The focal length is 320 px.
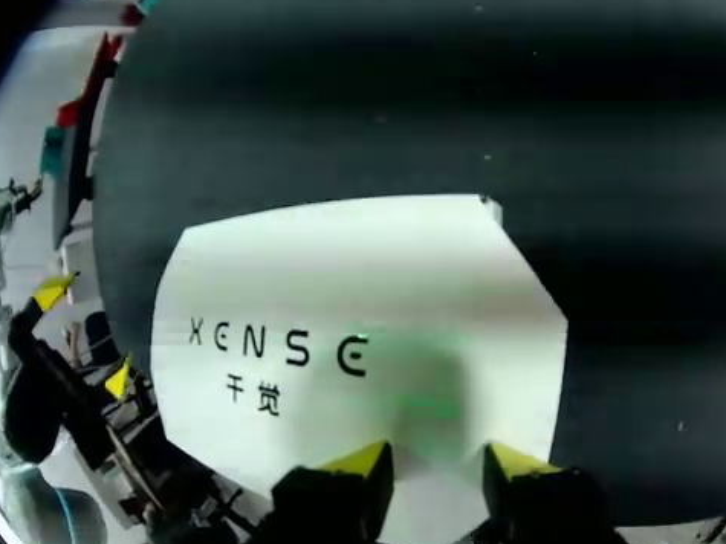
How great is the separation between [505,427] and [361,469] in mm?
57

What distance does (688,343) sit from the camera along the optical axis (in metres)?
0.09

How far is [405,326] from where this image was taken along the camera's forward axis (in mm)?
121

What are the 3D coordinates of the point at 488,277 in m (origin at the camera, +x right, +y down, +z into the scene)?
(0.045, 0.001, 0.109)

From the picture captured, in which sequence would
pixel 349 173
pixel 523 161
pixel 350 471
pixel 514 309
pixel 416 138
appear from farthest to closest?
1. pixel 349 173
2. pixel 416 138
3. pixel 523 161
4. pixel 514 309
5. pixel 350 471

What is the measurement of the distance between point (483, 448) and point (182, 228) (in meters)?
0.30

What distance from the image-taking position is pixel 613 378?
0.12 m

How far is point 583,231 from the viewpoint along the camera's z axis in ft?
0.39

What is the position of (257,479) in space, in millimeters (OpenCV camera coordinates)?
(-67, 112, 149)

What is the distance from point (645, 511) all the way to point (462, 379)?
0.629ft

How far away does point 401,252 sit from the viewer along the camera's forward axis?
0.12 meters

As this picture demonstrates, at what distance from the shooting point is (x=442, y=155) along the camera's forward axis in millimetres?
149

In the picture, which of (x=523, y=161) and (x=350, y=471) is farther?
(x=523, y=161)

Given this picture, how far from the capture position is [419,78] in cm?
14.8

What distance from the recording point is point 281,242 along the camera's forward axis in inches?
6.10

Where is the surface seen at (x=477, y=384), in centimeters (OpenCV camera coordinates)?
(4.1, 4.1, 10.6)

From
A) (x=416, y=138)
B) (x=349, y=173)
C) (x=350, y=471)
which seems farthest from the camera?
(x=349, y=173)

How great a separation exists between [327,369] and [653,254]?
16.0 centimetres

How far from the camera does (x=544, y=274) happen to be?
0.13 meters

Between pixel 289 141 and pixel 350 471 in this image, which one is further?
pixel 289 141

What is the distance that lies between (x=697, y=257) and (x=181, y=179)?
1.272 feet

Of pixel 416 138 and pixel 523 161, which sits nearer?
pixel 523 161

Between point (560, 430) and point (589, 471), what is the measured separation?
41 mm
